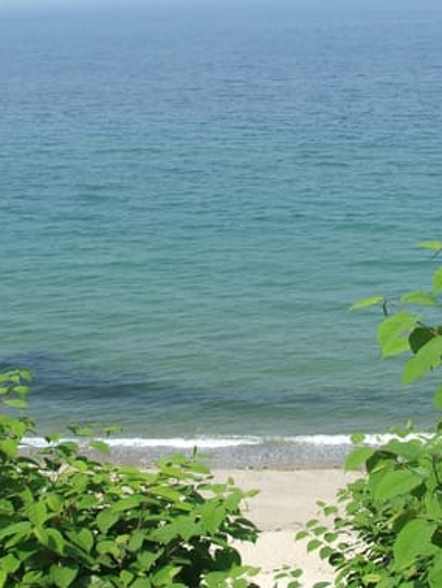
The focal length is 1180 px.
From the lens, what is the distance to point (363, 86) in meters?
78.4

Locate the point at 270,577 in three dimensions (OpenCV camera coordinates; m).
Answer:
(0.53, 3.02, 12.47)

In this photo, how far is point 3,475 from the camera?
4.81m

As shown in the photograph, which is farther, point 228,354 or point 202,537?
point 228,354

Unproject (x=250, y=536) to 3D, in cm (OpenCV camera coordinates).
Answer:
(12, 96, 463)

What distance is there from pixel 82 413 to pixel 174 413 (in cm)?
164

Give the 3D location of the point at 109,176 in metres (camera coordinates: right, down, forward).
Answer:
(-4.73, -5.00, 50.19)

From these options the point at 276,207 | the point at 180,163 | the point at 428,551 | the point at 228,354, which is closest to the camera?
the point at 428,551

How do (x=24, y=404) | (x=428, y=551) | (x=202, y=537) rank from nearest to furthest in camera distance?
(x=428, y=551), (x=202, y=537), (x=24, y=404)

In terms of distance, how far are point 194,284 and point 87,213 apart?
11807mm

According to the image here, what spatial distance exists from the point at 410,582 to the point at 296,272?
29573 mm

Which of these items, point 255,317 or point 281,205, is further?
point 281,205

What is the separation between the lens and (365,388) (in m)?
22.1

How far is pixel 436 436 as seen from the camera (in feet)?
14.2

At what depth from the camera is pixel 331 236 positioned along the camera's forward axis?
3722 centimetres

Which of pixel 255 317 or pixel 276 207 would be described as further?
pixel 276 207

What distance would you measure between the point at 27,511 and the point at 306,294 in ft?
85.6

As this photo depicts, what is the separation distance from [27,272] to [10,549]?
3077 centimetres

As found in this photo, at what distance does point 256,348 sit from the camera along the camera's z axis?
25.6m

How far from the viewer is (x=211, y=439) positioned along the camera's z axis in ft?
65.7

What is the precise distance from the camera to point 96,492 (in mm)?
4750

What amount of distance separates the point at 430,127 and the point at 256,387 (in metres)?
39.2

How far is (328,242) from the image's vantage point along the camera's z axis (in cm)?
3634
